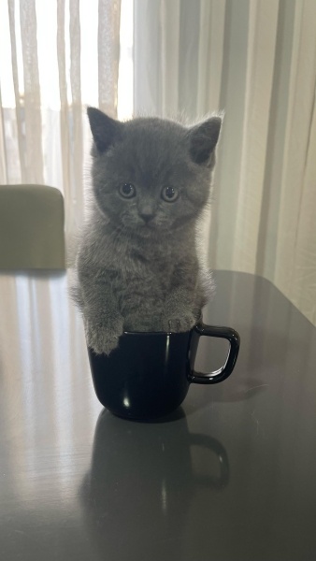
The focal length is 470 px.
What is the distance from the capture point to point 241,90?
5.38ft

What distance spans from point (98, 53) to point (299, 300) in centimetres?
114

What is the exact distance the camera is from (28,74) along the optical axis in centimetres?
158

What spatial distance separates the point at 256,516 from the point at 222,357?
29 centimetres

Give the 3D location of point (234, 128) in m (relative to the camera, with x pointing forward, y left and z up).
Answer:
(1.68, -0.27, 0.54)

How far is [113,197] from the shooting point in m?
0.46

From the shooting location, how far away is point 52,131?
166cm

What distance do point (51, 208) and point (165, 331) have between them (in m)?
0.86

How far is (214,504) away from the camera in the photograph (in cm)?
39

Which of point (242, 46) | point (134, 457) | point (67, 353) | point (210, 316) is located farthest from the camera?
point (242, 46)

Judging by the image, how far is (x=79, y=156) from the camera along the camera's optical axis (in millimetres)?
1660

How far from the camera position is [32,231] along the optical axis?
1.23 m

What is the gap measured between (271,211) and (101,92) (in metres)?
0.74

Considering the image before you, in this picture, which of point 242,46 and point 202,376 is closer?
point 202,376

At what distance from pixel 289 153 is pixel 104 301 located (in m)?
1.38

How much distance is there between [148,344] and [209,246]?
1.35 meters

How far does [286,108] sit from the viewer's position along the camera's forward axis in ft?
5.41

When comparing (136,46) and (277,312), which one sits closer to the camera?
(277,312)

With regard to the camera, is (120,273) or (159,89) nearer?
(120,273)

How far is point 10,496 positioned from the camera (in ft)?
1.30

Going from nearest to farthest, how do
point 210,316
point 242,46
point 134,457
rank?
1. point 134,457
2. point 210,316
3. point 242,46

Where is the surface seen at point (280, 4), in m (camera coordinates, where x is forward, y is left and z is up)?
(1.56, -0.41, 0.91)

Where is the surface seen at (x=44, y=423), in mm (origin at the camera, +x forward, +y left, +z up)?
(509, 122, -153)
